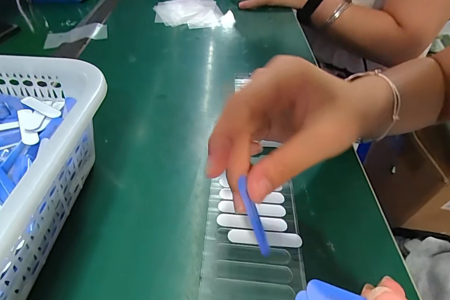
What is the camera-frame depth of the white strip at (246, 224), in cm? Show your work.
Opposite edges: (216, 219), (287, 226)
Real size parallel to the image plane ~ 5.3 cm
Size in pixels = sqrt((287 - 216)**2 + (226 - 219)**2) = 71 px
Focal length ~ 260 px
Distance = focal length * real size / size in pixels = 260 * 5.3 / 71 = 19.4 cm
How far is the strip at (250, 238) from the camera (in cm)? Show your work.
Opposite edges: (227, 236), (302, 241)
Real size parallel to the image plane ~ 5.4 cm
Size in pixels = sqrt((302 - 227)**2 + (241 - 236)**2) = 75 px
Distance = focal length * real size / size in pixels = 260 * 5.4 / 75 = 18.7 cm
